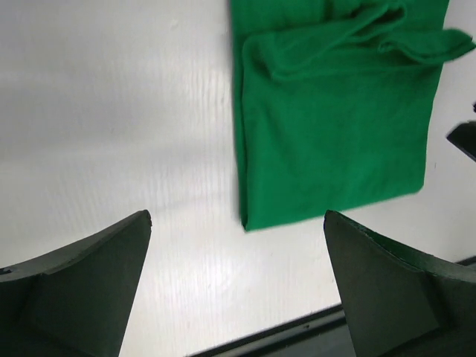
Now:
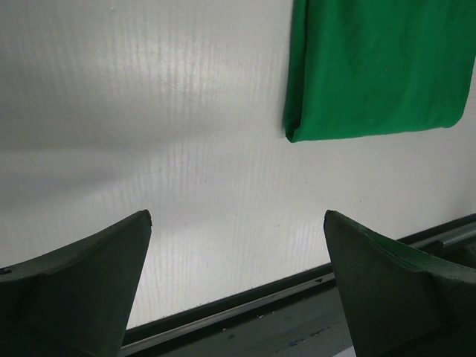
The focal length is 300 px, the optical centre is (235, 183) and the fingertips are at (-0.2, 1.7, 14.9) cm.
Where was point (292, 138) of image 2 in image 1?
[245, 228]
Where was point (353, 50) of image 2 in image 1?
[290, 159]
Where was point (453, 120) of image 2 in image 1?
[415, 187]
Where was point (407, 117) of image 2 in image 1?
[358, 196]
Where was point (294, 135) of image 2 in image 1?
[246, 226]
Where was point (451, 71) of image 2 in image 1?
[402, 149]
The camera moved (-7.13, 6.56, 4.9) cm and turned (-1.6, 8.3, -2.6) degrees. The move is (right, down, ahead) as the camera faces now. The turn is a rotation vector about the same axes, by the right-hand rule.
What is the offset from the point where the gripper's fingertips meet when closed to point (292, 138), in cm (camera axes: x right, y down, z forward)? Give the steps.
In image 1: (245, 228)
Lens distortion: small
With the camera's turn undone = (245, 228) rotated by (1.6, -8.3, 2.6) degrees = (200, 219)
Shift in x = 200 - 292 = -92 px
Pixels from centre = 200 - 235 = -35 px
Depth = (focal length * move right - pixels from centre * move ahead) / shift = (300 * (-7.13) - (-35) * 4.9) / (-92) = (-2139 - (-171.5)) / (-92) = -1967.5 / (-92) = 21.4 cm
Right of the camera = (x - centre x) * depth / focal length = (292 - 235) * 21.4 / 300 = 4.1 cm
Down from the camera = (y - centre y) * depth / focal length = (138 - 183) * 21.4 / 300 = -3.2 cm
From the fingertips = (right, down, depth) - fingertips = (4.1, -3.2, 21.4) - (-0.2, 1.7, 14.9) = (4.3, -4.9, 6.5) cm
Between the fingers? no
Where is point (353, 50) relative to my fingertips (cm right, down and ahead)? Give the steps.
In image 1: (290, 159)
Lens distortion: small
With the camera's turn undone = (290, 159) rotated by (1.6, -8.3, 2.6) degrees = (247, 152)
Shift in x = 247 - 353 = -106 px
Pixels from centre = 247 - 235 = 12 px
Depth = (focal length * move right - pixels from centre * move ahead) / shift = (300 * (-7.13) - 12 * 4.9) / (-106) = (-2139 - 58.8) / (-106) = -2197.8 / (-106) = 20.7 cm
Right of the camera: about 8.4 cm
Down from the camera: about -9.3 cm
From the fingertips = (right, down, depth) - fingertips = (8.4, -9.3, 20.7) - (-0.2, 1.7, 14.9) = (8.6, -11.0, 5.8) cm
Between the fingers? no
